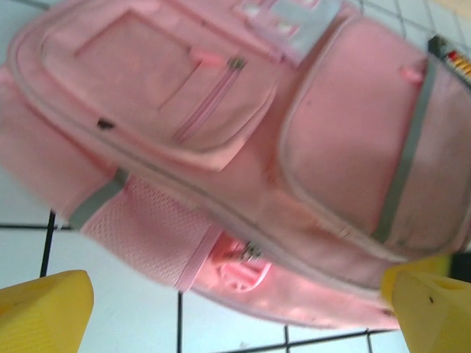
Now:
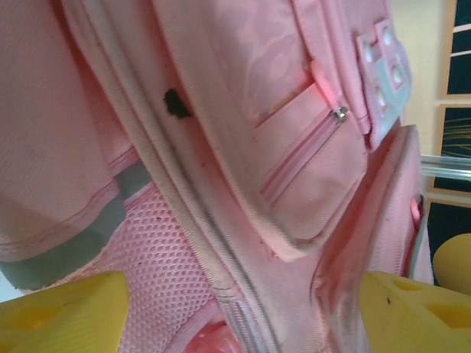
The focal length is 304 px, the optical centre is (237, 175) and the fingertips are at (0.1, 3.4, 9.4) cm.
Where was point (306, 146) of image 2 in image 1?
[211, 98]
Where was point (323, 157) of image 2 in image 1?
[229, 96]
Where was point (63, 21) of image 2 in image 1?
[44, 119]
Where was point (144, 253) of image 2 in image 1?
[150, 207]
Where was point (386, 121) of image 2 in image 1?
[301, 37]
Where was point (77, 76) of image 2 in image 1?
[62, 138]
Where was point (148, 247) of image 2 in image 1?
[151, 203]
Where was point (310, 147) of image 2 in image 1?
[214, 97]
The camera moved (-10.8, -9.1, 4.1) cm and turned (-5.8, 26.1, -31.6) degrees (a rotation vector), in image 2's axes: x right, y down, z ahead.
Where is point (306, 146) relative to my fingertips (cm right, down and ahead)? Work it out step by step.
Same point in image 1: (211, 98)
Lens distortion: small
Without the rotation = (211, 98) rotated by (5.8, -26.1, 31.6) degrees = (124, 10)
Disparity in x = 124 - 306 = -182 px
Pixels from centre = 124 - 237 = -113 px
Depth = (focal length * move right - pixels from centre * move ahead) / disparity = (304 * (-10.8) - (-113) * 4.1) / (-182) = (-3283.2 - (-463.3)) / (-182) = -2819.9 / (-182) = 15.5 cm
Right of the camera = (x - centre x) * depth / focal length = (306 - 237) * 15.5 / 304 = 3.5 cm
Down from the camera = (y - centre y) * depth / focal length = (146 - 175) * 15.5 / 304 = -1.5 cm
From the fingertips = (right, down, depth) - fingertips = (3.5, -1.5, 15.5) - (0.1, 3.4, 9.4) = (3.4, -4.9, 6.1) cm
Between the fingers? no
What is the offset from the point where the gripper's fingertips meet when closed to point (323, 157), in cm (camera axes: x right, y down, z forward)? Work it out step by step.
Same point in image 1: (229, 96)
Lens distortion: small
Without the rotation = (229, 96) rotated by (5.8, -26.1, 31.6) degrees = (144, 23)
Disparity in x = 144 - 323 = -179 px
Pixels from centre = 144 - 237 = -93 px
Depth = (focal length * move right - pixels from centre * move ahead) / disparity = (304 * (-10.8) - (-93) * 4.1) / (-179) = (-3283.2 - (-381.3)) / (-179) = -2901.9 / (-179) = 16.2 cm
Right of the camera = (x - centre x) * depth / focal length = (323 - 237) * 16.2 / 304 = 4.6 cm
Down from the camera = (y - centre y) * depth / focal length = (157 - 175) * 16.2 / 304 = -1.0 cm
From the fingertips = (right, down, depth) - fingertips = (4.6, -1.0, 16.2) - (0.1, 3.4, 9.4) = (4.5, -4.4, 6.8) cm
Between the fingers? no
